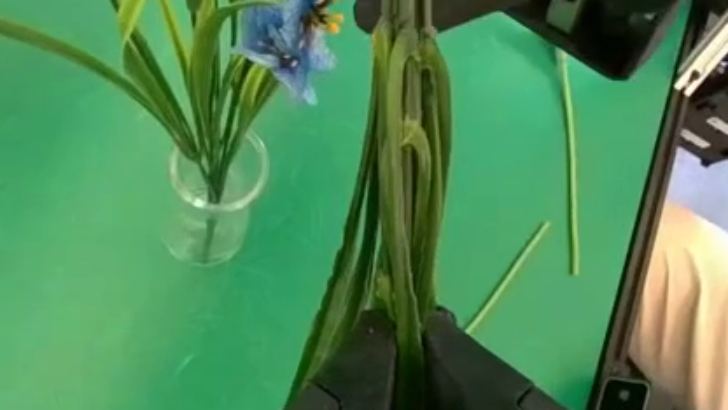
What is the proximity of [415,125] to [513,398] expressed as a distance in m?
0.047

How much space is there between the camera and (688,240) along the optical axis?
70.7 cm

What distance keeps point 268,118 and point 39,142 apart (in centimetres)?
15.7

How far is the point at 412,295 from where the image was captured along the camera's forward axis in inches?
3.82

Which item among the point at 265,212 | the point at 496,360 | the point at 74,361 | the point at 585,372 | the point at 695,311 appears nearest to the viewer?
the point at 496,360

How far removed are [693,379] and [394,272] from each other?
0.739 m

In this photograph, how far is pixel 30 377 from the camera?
0.335 m

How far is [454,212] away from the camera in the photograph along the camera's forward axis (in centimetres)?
45.9

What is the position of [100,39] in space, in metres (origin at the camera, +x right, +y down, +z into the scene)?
(-0.186, -0.116, 0.395)

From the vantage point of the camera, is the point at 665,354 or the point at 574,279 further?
the point at 665,354

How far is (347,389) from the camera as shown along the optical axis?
7.0 cm

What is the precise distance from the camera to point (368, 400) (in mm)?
68

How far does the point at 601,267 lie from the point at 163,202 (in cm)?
36.4

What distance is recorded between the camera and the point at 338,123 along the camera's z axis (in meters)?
0.442

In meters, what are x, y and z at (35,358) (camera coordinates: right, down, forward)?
(-0.206, 0.096, 0.339)

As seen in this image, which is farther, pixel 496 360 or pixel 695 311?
pixel 695 311

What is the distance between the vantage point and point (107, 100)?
0.388 m
